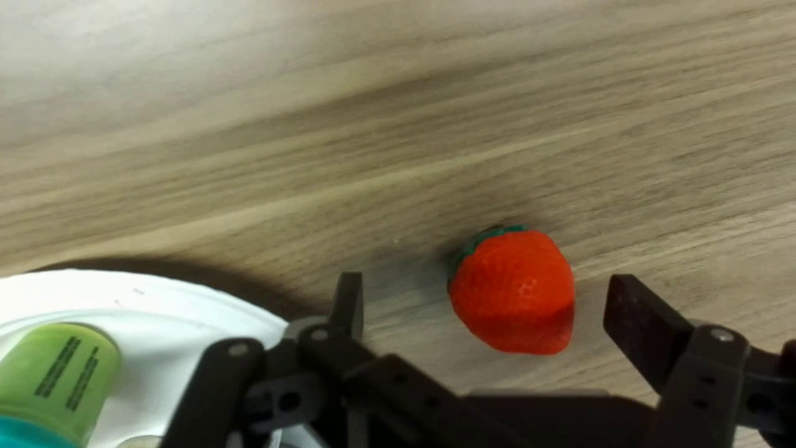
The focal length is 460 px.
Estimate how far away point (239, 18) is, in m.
0.152
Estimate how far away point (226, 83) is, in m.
0.160
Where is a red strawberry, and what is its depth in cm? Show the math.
Pixel: (512, 293)
Edge pixels: (447, 287), (574, 291)
Apparent span = √((574 − 447)² + (291 − 287)²) = 127 px
Real span ≈ 4.5 cm
Depth = focal length × real span ÷ apparent span = 460 × 4.5 ÷ 127 = 16.3 cm
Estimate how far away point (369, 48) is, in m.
0.159
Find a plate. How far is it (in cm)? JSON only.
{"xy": [168, 335], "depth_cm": 19.2}
